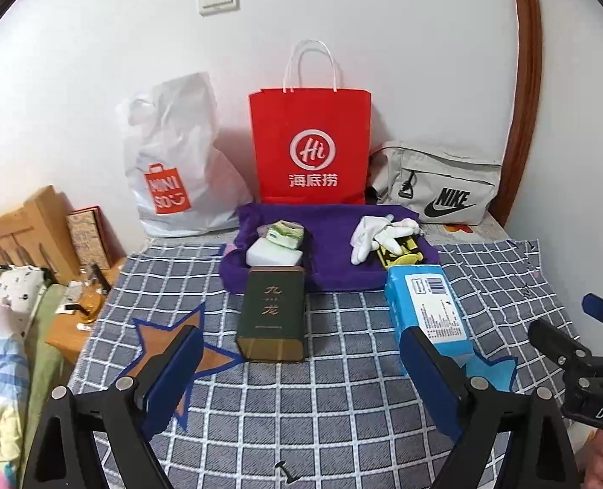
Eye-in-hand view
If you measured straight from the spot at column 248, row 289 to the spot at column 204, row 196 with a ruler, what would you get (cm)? 21.8 cm.
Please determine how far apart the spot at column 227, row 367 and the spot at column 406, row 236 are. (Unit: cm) 37.1 cm.
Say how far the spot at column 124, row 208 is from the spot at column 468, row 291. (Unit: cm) 90.5 cm.
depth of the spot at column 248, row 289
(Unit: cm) 33.9 cm.
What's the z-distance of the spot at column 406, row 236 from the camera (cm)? 45.5 cm.
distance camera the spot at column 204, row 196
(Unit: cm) 45.6 cm.
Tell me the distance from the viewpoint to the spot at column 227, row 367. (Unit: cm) 30.8 cm.
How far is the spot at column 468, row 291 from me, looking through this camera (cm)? 38.7 cm.
